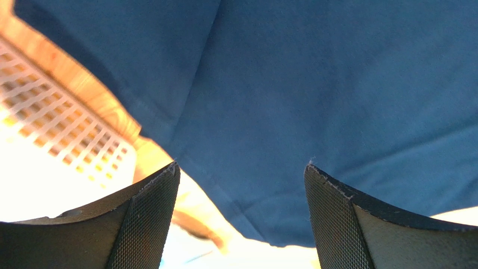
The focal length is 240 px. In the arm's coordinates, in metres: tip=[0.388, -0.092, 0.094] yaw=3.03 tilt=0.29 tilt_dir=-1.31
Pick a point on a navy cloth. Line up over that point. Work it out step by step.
Navy cloth: at (267, 85)
Spot straight below the gripper: (252, 103)
Error right in the image ≈ 0.013 m
Error up in the image ≈ 0.020 m
Image right, in the arm's axes = (cos(yaw), sin(yaw)) = (cos(3.03), sin(3.03)) = (-0.994, 0.111)
Image up, in the arm's axes = (-sin(yaw), cos(yaw)) = (-0.111, -0.994)
Move = error right × image right + error up × image up = 0.013 × (-0.994, 0.111) + 0.020 × (-0.111, -0.994) = (-0.015, -0.018) m
Target = tip + move = (0.388, -0.092) + (-0.015, -0.018) = (0.373, -0.110) m
Length of the move = √((-0.015)² + (-0.018)²) = 0.023 m
Lined up to begin with (within 0.02 m)? 0.023 ≥ 0.02, so no
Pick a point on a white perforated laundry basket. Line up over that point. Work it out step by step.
White perforated laundry basket: at (68, 160)
Spot straight below the gripper: (252, 103)
Error right in the image ≈ -0.137 m
Error up in the image ≈ -0.021 m
Image right, in the arm's axes = (cos(yaw), sin(yaw)) = (cos(3.03), sin(3.03)) = (-0.994, 0.111)
Image up, in the arm's axes = (-sin(yaw), cos(yaw)) = (-0.111, -0.994)
Move = error right × image right + error up × image up = -0.137 × (-0.994, 0.111) + (-0.021) × (-0.111, -0.994) = (0.139, 0.006) m
Target = tip + move = (0.388, -0.092) + (0.139, 0.006) = (0.527, -0.086) m
Length of the move = √(0.139² + 0.006²) = 0.139 m
Lined up to begin with (within 0.02 m)? 0.139 ≥ 0.02, so no
